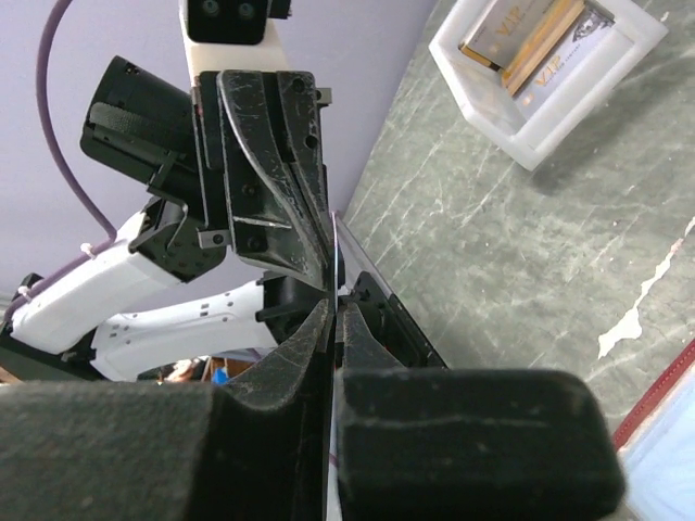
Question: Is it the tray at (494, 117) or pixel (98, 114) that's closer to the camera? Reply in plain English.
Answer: Between the tray at (494, 117) and pixel (98, 114), the one more in the foreground is pixel (98, 114).

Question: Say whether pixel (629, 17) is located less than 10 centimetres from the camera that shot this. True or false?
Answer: False.

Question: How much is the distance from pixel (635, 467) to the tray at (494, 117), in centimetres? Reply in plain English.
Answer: The actual distance between pixel (635, 467) and the tray at (494, 117) is close to 26 centimetres.

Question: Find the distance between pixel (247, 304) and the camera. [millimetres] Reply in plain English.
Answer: The distance from the camera to pixel (247, 304) is 441 millimetres.

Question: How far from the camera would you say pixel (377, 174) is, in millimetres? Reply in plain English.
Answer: The camera sees pixel (377, 174) at a depth of 663 millimetres.

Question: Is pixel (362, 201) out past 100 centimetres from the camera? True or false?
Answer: False.

